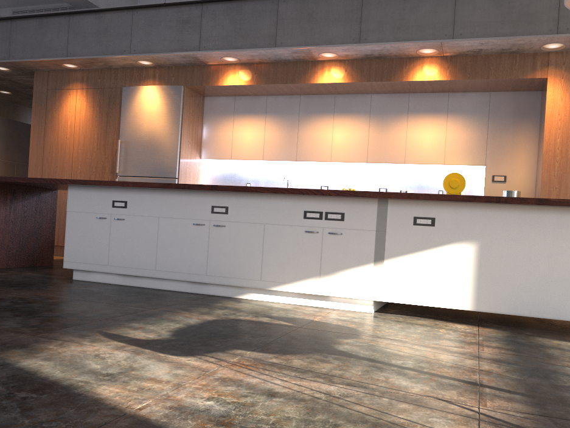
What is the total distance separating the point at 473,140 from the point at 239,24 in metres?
3.16

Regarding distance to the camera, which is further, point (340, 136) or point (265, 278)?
point (340, 136)

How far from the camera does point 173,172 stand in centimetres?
728

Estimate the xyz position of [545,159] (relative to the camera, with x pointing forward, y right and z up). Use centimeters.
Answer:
(576, 282, 59)

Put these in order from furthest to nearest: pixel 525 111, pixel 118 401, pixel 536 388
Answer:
1. pixel 525 111
2. pixel 536 388
3. pixel 118 401

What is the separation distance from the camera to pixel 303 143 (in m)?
7.29

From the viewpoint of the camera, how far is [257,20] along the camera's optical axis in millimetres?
6462

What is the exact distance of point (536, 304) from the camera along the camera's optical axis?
3.82 meters

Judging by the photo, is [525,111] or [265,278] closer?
[265,278]

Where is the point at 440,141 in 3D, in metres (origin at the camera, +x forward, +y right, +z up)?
(6.68, 1.93, 0.90)

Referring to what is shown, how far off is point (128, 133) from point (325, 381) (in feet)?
19.8

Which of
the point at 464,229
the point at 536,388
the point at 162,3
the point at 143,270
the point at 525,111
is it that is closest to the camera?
the point at 536,388

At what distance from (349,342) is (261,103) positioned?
5.03m

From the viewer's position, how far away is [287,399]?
200 centimetres

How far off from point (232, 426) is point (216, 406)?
19 centimetres

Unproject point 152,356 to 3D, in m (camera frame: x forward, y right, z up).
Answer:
(2.52, -0.62, -0.67)

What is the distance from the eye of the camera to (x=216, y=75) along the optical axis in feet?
23.5

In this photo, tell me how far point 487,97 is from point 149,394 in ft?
19.0

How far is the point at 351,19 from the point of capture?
19.9 feet

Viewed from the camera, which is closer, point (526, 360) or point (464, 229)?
point (526, 360)

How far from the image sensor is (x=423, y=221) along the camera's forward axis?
4.12 meters

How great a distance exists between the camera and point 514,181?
6.37 metres

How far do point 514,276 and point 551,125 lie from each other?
2.63 meters
